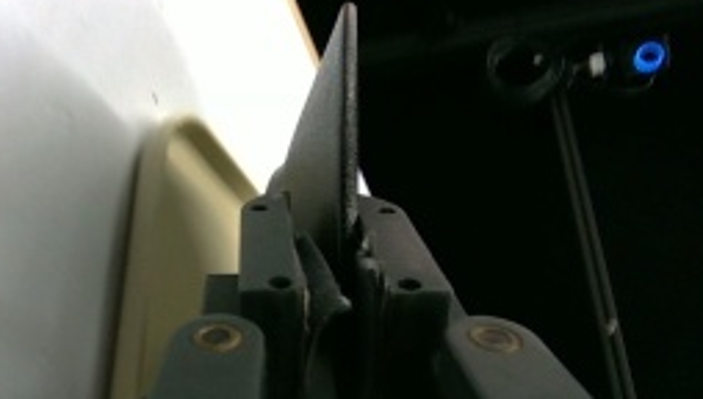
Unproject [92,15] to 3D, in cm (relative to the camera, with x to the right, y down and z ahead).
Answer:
(-8.3, -6.0, 18.5)

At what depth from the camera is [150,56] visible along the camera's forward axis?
0.727ft

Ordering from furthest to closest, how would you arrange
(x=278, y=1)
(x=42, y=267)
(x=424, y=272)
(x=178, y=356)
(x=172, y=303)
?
1. (x=278, y=1)
2. (x=172, y=303)
3. (x=42, y=267)
4. (x=424, y=272)
5. (x=178, y=356)

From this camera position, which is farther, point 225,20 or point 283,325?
point 225,20

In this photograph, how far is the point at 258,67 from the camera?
357 millimetres

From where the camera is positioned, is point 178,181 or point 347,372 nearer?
point 347,372

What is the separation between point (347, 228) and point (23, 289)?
86 millimetres

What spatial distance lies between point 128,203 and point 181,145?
0.053 meters

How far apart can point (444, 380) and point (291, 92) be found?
14.45 inches

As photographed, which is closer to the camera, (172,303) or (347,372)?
(347,372)

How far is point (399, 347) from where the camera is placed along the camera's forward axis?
8.0 cm

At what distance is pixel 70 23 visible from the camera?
6.78 inches

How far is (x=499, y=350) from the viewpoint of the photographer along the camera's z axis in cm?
7.1

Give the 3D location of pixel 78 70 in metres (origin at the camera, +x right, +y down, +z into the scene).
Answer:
(-0.083, -0.039, 0.173)

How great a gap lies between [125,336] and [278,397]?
0.109m

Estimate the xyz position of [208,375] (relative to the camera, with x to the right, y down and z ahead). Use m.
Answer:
(-0.015, 0.019, 0.062)

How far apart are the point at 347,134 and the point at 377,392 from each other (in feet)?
0.188

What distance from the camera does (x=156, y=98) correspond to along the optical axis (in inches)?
8.73

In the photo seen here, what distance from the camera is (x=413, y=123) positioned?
1486 millimetres

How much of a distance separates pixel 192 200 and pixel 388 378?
17.8cm

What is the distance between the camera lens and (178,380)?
61mm

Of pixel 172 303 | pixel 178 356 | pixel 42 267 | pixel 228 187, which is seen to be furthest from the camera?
pixel 228 187

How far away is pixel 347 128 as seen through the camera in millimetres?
125
